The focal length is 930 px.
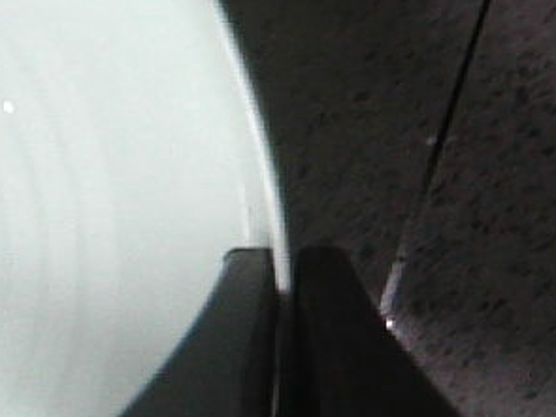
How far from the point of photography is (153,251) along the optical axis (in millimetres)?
144

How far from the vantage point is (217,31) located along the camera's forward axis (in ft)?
0.440

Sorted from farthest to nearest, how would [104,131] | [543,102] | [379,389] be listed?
[543,102], [104,131], [379,389]

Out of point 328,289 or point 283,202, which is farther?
point 283,202

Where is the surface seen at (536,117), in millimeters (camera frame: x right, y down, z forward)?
(59, -21, 211)

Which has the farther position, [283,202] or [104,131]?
[283,202]

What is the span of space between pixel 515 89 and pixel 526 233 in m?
0.033

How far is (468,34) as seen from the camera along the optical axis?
21.2 centimetres

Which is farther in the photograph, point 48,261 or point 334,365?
point 48,261

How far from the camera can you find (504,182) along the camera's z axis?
8.37 inches

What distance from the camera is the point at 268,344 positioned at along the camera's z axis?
0.095 meters

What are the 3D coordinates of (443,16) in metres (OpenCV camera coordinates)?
(0.039, -0.045, 0.213)

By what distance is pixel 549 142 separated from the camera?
0.692 feet

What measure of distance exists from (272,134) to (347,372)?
0.454 ft

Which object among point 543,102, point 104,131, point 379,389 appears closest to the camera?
point 379,389

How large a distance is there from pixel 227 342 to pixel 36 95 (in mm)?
68

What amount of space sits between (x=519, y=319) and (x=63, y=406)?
3.98 inches

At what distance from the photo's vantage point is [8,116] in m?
0.146

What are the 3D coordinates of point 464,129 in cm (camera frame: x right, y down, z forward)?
(4.3, -1.8, 21.4)

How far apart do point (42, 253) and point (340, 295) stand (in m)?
0.063

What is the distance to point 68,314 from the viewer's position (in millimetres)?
149

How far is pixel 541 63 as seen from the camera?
210 millimetres
